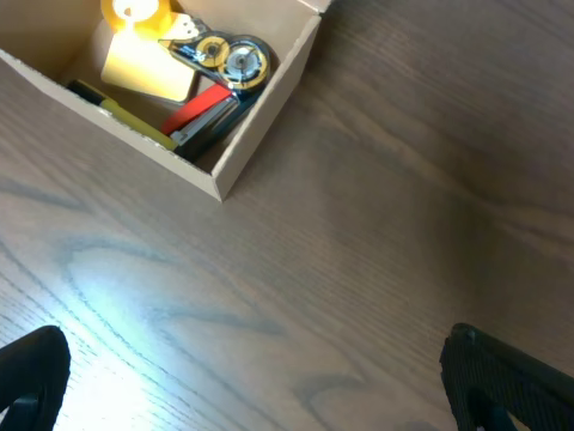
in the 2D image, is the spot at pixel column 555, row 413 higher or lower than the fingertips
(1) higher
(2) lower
2
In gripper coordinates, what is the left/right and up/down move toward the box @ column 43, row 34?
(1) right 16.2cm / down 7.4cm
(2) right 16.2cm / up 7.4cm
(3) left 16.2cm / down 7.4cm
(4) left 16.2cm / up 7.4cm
4
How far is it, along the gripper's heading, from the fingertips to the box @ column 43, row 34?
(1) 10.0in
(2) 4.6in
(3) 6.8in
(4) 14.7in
1
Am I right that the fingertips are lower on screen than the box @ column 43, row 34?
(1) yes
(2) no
1
